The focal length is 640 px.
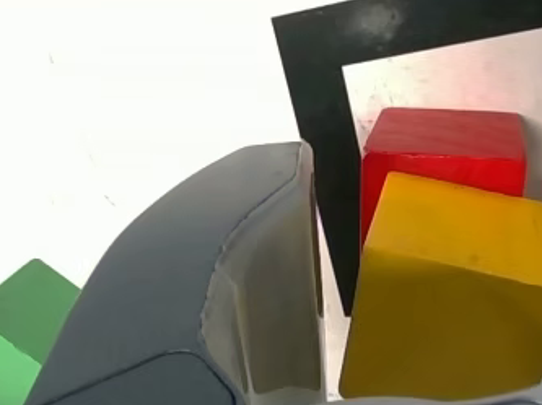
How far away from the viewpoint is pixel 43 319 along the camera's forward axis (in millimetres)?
236

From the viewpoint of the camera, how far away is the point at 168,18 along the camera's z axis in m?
0.200

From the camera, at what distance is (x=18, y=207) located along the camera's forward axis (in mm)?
248

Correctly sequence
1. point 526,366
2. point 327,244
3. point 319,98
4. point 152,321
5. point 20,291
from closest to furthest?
point 152,321 < point 526,366 < point 319,98 < point 327,244 < point 20,291

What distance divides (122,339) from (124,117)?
15.1 centimetres

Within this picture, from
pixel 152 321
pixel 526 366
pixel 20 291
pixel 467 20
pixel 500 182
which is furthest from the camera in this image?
pixel 20 291

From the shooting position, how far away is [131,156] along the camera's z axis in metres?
0.225

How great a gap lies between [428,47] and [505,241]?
0.075 m

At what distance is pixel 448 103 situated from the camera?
0.610 feet

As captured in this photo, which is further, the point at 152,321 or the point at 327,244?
the point at 327,244

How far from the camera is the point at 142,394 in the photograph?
0.233ft

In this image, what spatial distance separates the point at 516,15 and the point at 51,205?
0.175 metres

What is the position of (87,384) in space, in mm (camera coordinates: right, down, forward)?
(-21, 21, 73)

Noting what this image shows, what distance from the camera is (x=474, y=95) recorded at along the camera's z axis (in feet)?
0.600

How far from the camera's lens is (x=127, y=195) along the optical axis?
0.232 meters

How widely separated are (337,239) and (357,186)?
0.83 inches

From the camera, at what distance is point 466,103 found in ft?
0.605

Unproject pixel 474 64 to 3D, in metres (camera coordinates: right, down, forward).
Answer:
(0.058, -0.040, 0.180)

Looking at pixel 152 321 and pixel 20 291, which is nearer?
pixel 152 321

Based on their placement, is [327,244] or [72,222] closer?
[327,244]

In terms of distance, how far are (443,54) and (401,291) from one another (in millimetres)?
88

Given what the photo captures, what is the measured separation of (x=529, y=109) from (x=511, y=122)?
1.2 cm

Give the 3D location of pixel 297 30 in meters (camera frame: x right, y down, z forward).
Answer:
(0.008, -0.052, 0.190)
